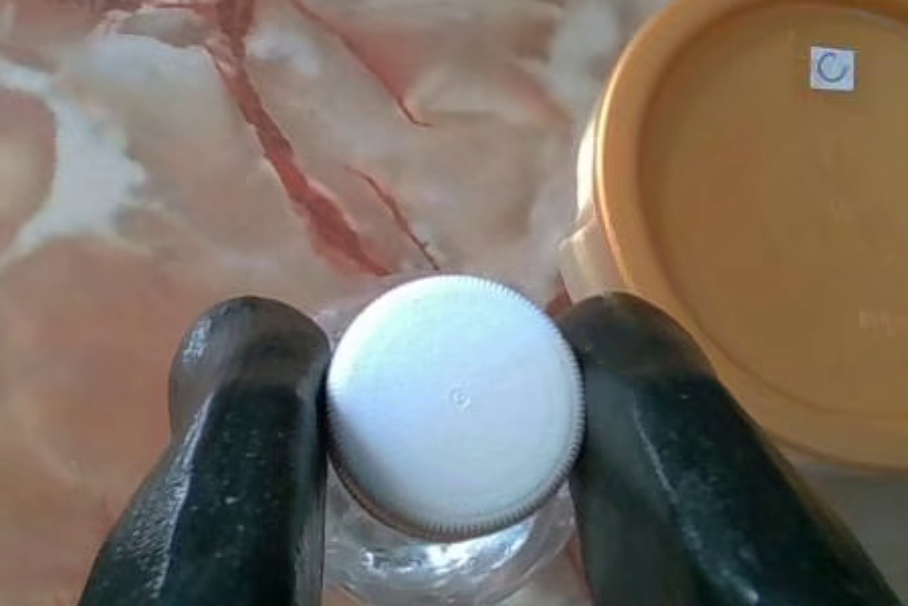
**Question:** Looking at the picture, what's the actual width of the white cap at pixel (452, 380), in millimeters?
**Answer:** Just about 27 mm.

